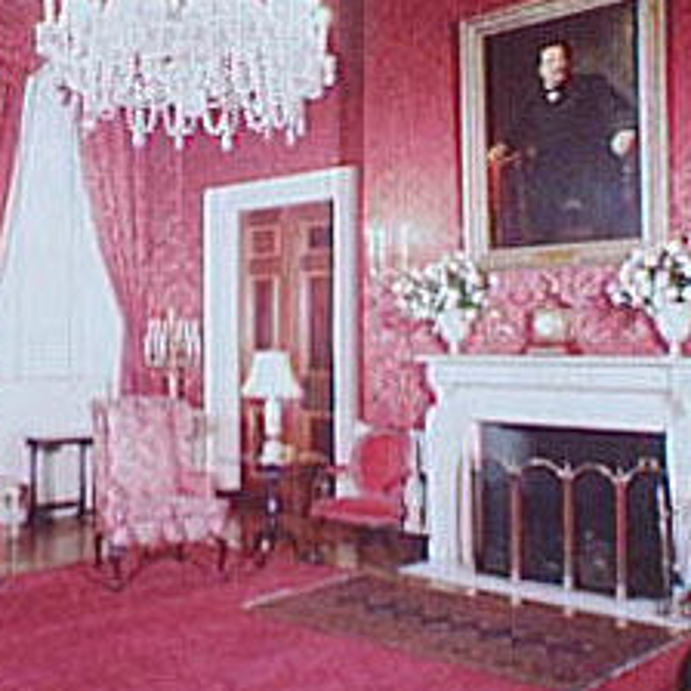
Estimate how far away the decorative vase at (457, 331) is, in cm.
624.2
